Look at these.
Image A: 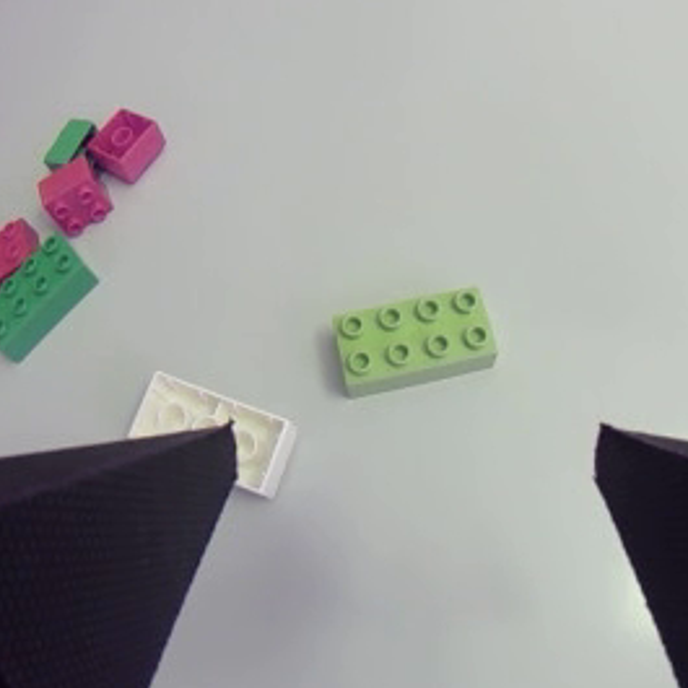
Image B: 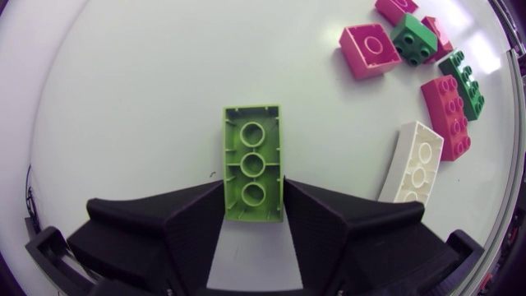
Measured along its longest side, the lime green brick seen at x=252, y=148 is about six centimetres.
